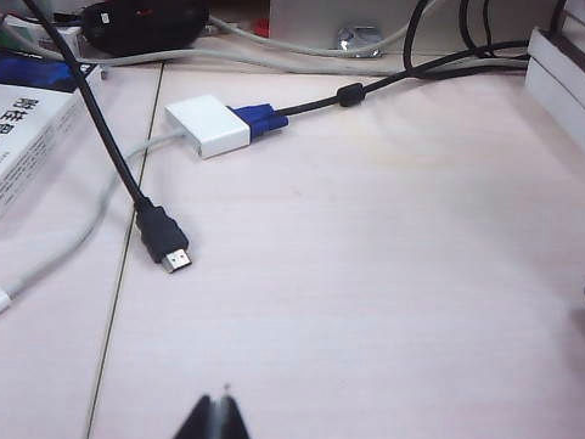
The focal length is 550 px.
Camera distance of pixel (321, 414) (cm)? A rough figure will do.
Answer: Maybe 24 cm.
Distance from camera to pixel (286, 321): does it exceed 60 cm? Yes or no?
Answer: No
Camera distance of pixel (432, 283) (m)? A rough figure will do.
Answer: 0.30 m.
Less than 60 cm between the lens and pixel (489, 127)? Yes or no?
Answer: Yes
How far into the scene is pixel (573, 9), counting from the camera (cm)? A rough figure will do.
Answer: About 44 cm.
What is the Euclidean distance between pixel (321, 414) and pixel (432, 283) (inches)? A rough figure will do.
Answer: About 4 in apart.
